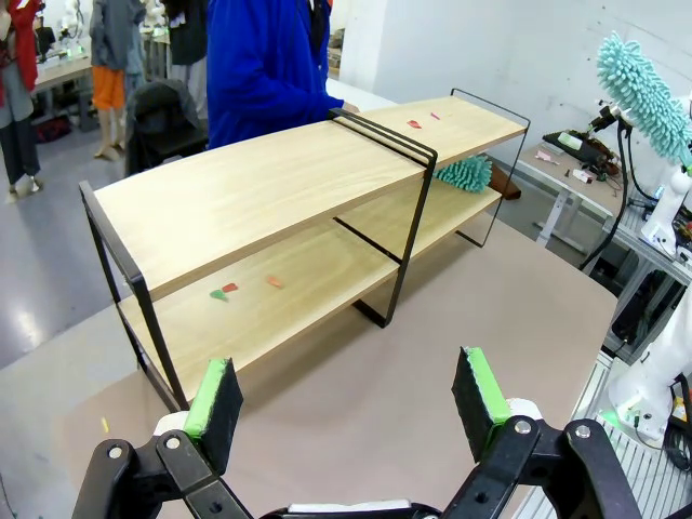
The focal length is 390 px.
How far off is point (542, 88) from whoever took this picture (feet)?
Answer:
Estimated at 9.5 ft.
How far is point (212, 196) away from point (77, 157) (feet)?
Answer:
Best guess: 10.5 ft.
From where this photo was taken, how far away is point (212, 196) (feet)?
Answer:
Approximately 1.3 ft.
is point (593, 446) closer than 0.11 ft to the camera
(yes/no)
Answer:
no
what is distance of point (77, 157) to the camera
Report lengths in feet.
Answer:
Somewhere near 8.8 ft.
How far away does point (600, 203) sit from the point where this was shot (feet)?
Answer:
The camera is 5.1 ft from point (600, 203).
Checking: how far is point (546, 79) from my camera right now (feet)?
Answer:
The depth is 9.2 ft.
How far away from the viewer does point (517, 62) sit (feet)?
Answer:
I'd estimate 9.5 ft.
